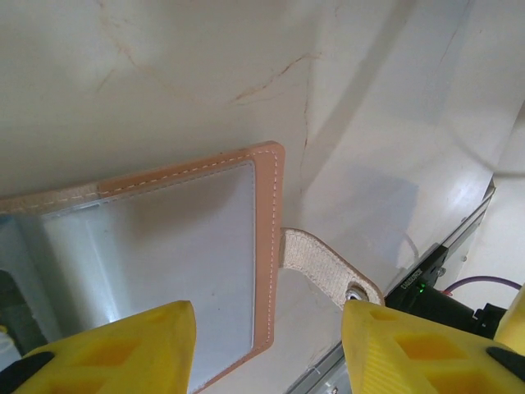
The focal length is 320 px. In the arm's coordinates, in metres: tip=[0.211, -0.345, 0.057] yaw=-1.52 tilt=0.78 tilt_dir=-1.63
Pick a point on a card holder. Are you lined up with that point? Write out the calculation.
Card holder: at (164, 239)
Where the gripper would land if lowered straight down: (208, 267)
Error right in the picture ≈ -0.013 m
Error up in the picture ≈ 0.019 m
Picture right, in the arm's axes = (cos(yaw), sin(yaw)) = (cos(-1.52), sin(-1.52)) = (0.051, -0.999)
Picture up, in the arm's axes = (-sin(yaw), cos(yaw)) = (0.999, 0.051)
Move = error right · picture right + error up · picture up = -0.013 · (0.051, -0.999) + 0.019 · (0.999, 0.051) = (0.018, 0.014) m
Target = tip + move = (0.211, -0.345) + (0.018, 0.014) = (0.229, -0.331) m
Distance to move = √(0.018² + 0.014²) = 0.023 m
Lined up (within 0.02 m)? 0.023 ≥ 0.02, so no
